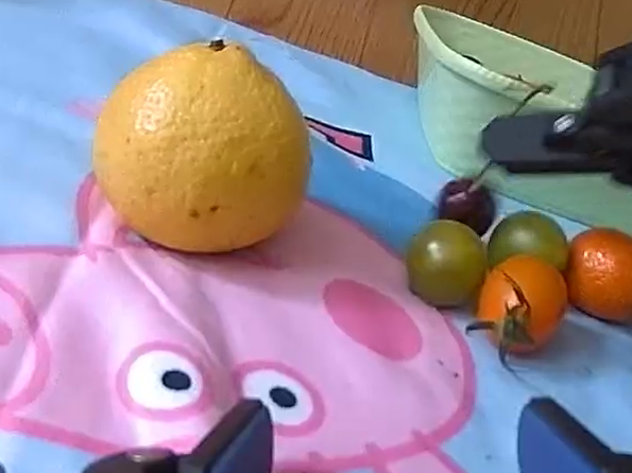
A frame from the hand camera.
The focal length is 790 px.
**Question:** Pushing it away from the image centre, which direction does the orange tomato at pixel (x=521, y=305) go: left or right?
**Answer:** Right.

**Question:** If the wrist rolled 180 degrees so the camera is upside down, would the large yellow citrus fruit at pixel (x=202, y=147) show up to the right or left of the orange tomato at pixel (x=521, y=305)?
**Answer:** Right.

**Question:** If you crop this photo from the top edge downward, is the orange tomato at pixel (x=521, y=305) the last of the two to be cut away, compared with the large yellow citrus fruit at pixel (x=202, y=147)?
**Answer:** Yes.

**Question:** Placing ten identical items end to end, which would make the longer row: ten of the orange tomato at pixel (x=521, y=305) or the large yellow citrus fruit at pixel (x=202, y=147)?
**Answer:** The large yellow citrus fruit.

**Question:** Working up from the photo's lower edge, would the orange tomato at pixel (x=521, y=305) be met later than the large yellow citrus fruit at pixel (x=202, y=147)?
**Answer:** No.

